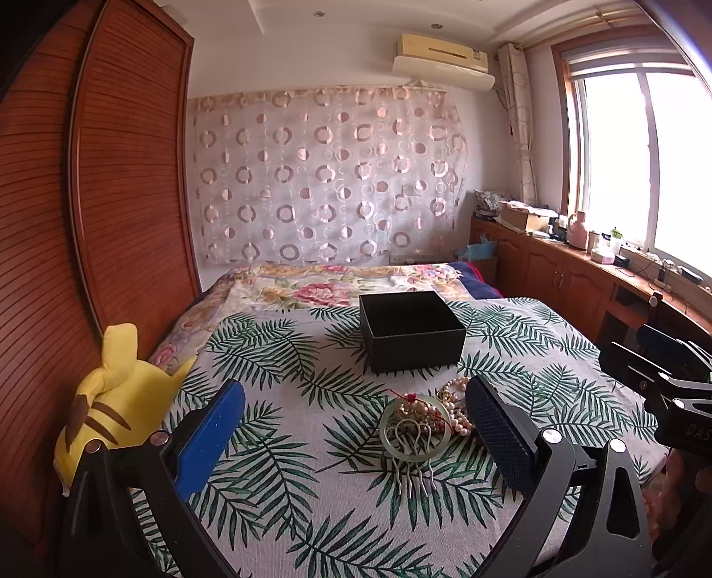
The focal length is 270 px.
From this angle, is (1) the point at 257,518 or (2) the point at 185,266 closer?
(1) the point at 257,518

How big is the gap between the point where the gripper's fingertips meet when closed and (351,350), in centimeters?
26.9

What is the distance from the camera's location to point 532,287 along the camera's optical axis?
151.7 cm

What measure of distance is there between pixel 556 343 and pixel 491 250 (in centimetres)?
171.0

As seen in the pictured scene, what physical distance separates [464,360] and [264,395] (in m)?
0.276

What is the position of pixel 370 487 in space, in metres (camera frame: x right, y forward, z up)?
(0.013, 0.203, -0.165)

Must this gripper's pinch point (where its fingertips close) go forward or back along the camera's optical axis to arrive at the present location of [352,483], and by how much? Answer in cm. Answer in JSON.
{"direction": "forward", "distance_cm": 7.8}

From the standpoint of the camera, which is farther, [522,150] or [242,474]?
[522,150]

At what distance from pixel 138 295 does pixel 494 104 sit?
113.96 inches

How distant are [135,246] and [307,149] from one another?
5.069 feet

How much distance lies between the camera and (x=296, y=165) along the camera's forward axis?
189.7 centimetres

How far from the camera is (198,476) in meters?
0.063

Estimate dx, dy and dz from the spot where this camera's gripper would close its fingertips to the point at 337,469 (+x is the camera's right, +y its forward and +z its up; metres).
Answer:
(-0.017, 0.091, -0.121)

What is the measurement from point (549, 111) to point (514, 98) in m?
0.318

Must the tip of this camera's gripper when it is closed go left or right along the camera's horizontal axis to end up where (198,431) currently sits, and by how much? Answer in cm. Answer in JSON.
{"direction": "left", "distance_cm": 5.0}

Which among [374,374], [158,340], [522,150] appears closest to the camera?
[374,374]

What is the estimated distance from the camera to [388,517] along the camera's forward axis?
175 millimetres

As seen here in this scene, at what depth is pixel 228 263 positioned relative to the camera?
7.042 feet

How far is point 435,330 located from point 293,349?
22.5 centimetres

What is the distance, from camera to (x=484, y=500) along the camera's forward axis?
0.176 m

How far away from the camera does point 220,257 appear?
211.7cm

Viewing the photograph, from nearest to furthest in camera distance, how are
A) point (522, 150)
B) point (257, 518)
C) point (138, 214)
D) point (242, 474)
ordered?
point (257, 518)
point (242, 474)
point (138, 214)
point (522, 150)

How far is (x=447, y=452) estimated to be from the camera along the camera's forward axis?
23.3 centimetres

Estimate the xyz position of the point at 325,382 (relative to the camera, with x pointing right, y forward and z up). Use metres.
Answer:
(-0.039, 0.336, -0.101)

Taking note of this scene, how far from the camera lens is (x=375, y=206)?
2.110 meters

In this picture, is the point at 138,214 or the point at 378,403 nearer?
the point at 378,403

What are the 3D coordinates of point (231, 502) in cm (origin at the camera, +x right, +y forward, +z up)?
(-11.1, 17.7, -17.9)
